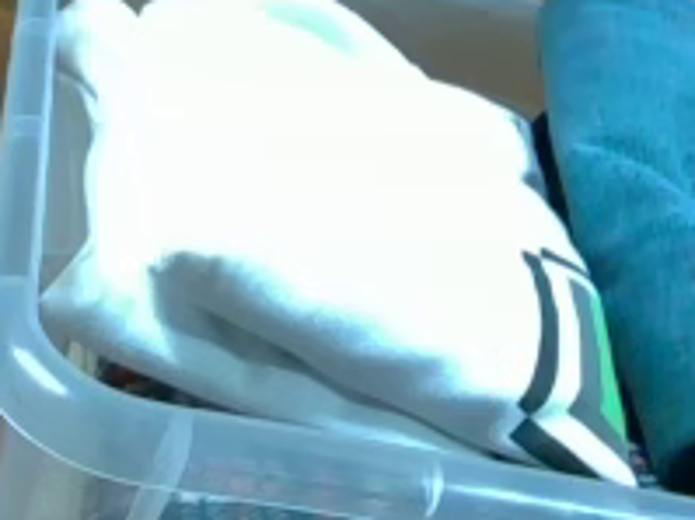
From the look of it, the point at (689,448) is 0.30 m from the camera.
The point at (459,263) lies at a distance from the point at (68,95) of about 0.12 m.
The point at (1,315) sits 0.18 m from the camera.
The Euclidean distance from the point at (661,207) to the point at (448,511) measures 0.18 m.
Looking at the point at (312,472) and the point at (68,95), the one further back is the point at (68,95).
